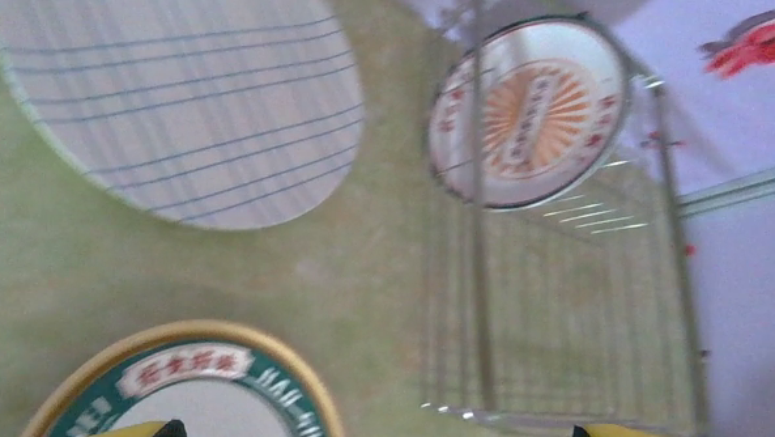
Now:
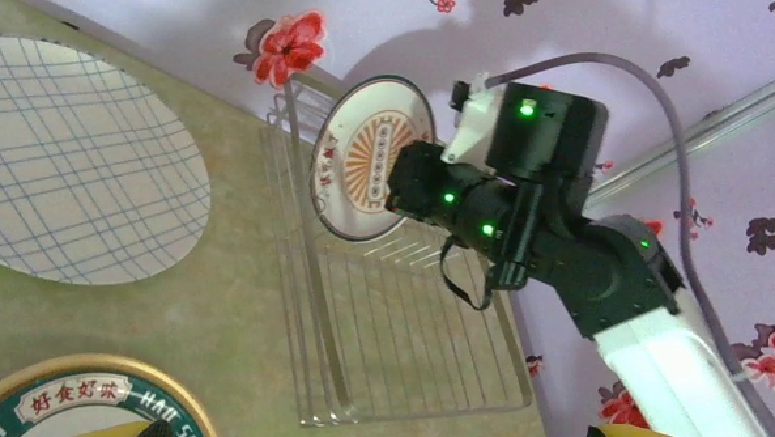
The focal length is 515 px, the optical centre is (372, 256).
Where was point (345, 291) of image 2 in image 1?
[500, 253]
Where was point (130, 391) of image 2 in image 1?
[247, 366]
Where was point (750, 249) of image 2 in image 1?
out of view
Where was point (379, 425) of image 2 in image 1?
[517, 421]
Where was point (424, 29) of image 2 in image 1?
out of view
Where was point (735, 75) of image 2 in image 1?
out of view
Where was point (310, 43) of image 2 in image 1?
out of view
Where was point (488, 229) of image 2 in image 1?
moved
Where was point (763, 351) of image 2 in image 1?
out of view
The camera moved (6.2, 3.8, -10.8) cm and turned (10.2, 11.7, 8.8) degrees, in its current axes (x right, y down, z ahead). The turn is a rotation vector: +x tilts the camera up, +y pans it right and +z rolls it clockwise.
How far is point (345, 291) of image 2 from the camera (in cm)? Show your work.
Match in image 1: (500, 253)
Lens distortion: small
Without the rotation = (500, 253) rotated by (-10.2, -11.7, -8.8) degrees = (398, 333)
Parallax in x = 398 - 345 = 53 px
Pixels from centre = 398 - 372 = 26 px
Depth = (focal length * move right - pixels from centre * move ahead) / parallax = (515 * 6.2 - 26 * (-10.8)) / 53 = (3193 - (-280.8)) / 53 = 3473.8 / 53 = 65.5 cm
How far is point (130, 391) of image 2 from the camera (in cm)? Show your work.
Match in image 1: (247, 366)
Lens distortion: small
Without the rotation = (247, 366) rotated by (-10.2, -11.7, -8.8) degrees = (145, 509)
Parallax in y = 509 - 391 = 118 px
Pixels from centre = 509 - 256 = 253 px
Depth = (focal length * move down - pixels from centre * move ahead) / parallax = (515 * 3.8 - 253 * (-10.8)) / 118 = (1957 - (-2732.4)) / 118 = 4689.4 / 118 = 39.7 cm
